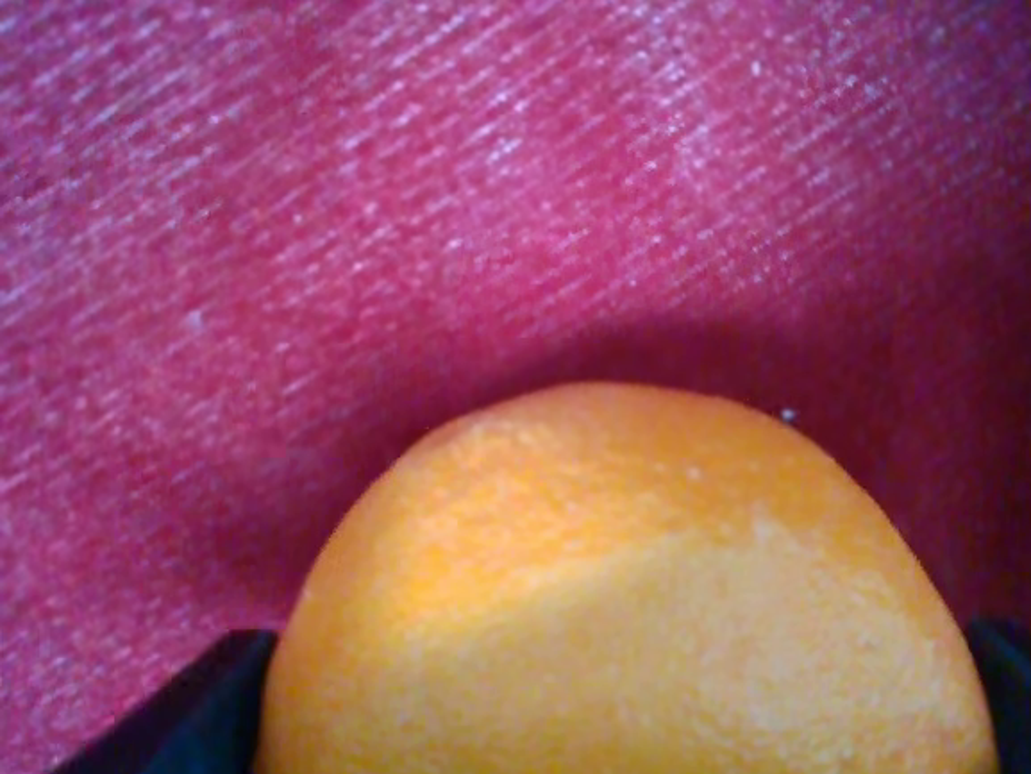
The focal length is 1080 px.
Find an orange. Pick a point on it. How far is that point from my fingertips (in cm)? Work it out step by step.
Where the fingertips would meet: at (611, 700), depth ~ 12.4 cm
Orange: at (628, 628), depth ~ 8.3 cm
Forward = object depth - fingertip depth = 8.3 - 12.4 = -4.1 cm
Right of the fingertips ~ 0.0 cm
Down from the fingertips ~ -1.5 cm
Distance = sqrt(forward**2 + right**2 + down**2) = sqrt((-4.1)**2 + 0.0**2 + (-1.5)**2) = 4.4 cm
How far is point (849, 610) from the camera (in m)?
0.086
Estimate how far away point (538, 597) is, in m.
0.084
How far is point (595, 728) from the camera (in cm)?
8.2
